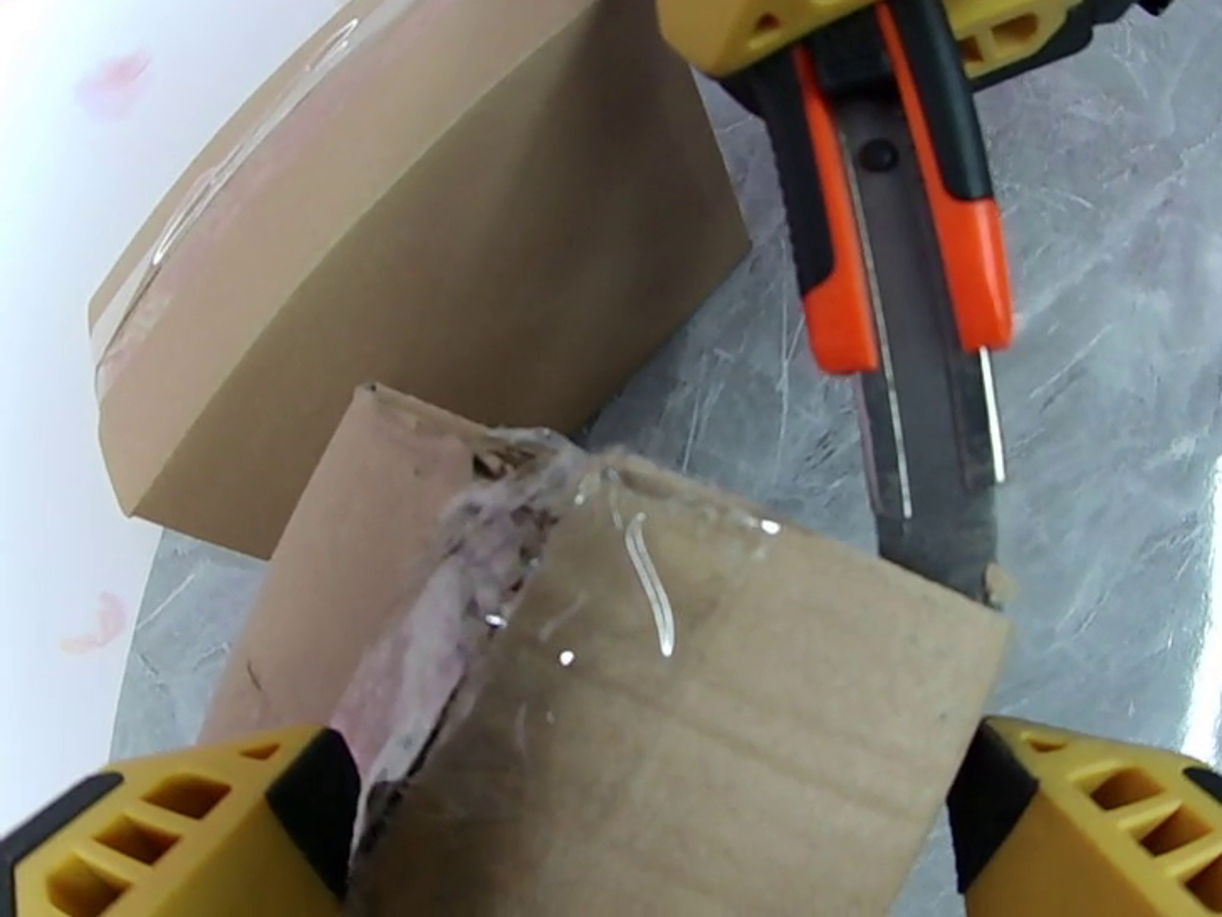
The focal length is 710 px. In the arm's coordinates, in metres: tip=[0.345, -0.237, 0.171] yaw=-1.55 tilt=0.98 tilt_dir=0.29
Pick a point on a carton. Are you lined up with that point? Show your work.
Carton: at (724, 702)
Where the gripper would land if lowered vertically: (672, 767)
Error right in the picture ≈ 0.010 m
Error up in the picture ≈ 0.009 m
Picture right, in the arm's axes = (cos(yaw), sin(yaw)) = (cos(-1.55), sin(-1.55)) = (0.021, -1.000)
Picture up, in the arm's axes = (-sin(yaw), cos(yaw)) = (1.000, 0.021)
Move = error right × picture right + error up × picture up = 0.010 × (0.021, -1.000) + 0.009 × (1.000, 0.021) = (0.009, -0.010) m
Goal = tip + move = (0.345, -0.237) + (0.009, -0.010) = (0.354, -0.247) m
Length of the move = √(0.009² + (-0.010)²) = 0.013 m
Lined up (within 0.02 m)? 0.013 < 0.02, so yes
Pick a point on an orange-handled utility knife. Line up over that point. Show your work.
Orange-handled utility knife: at (907, 264)
Where the gripper would land if lowered vertically: (672, 767)
Error right in the picture ≈ 0.041 m
Error up in the picture ≈ 0.065 m
Picture right, in the arm's axes = (cos(yaw), sin(yaw)) = (cos(-1.55), sin(-1.55)) = (0.021, -1.000)
Picture up, in the arm's axes = (-sin(yaw), cos(yaw)) = (1.000, 0.021)
Move = error right × picture right + error up × picture up = 0.041 × (0.021, -1.000) + 0.065 × (1.000, 0.021) = (0.066, -0.040) m
Goal = tip + move = (0.345, -0.237) + (0.066, -0.040) = (0.411, -0.277) m
Length of the move = √(0.066² + (-0.040)²) = 0.077 m
Lined up to begin with (within 0.02 m)? 0.077 ≥ 0.02, so no
